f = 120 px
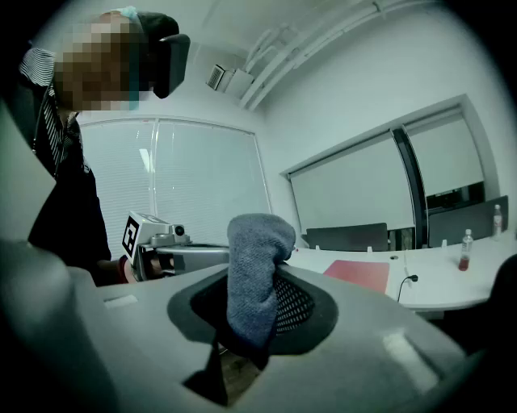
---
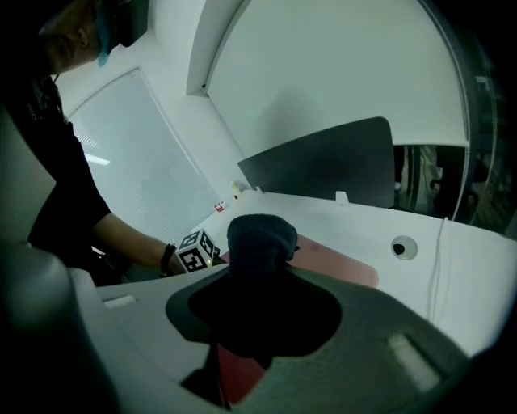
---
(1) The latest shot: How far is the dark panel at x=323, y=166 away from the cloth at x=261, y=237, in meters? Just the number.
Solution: 0.35
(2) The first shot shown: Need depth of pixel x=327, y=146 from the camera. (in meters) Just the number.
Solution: 1.05
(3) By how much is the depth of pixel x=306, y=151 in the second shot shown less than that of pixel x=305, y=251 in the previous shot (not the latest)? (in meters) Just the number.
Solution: 0.93
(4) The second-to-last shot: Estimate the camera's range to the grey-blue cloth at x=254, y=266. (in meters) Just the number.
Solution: 0.08
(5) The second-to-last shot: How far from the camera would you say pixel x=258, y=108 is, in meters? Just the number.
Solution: 1.69
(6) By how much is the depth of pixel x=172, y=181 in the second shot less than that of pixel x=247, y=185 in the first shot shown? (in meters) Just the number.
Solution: 0.47
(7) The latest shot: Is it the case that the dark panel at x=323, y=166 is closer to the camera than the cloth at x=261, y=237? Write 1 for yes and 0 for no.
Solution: 0
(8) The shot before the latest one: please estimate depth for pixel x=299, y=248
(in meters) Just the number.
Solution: 1.40
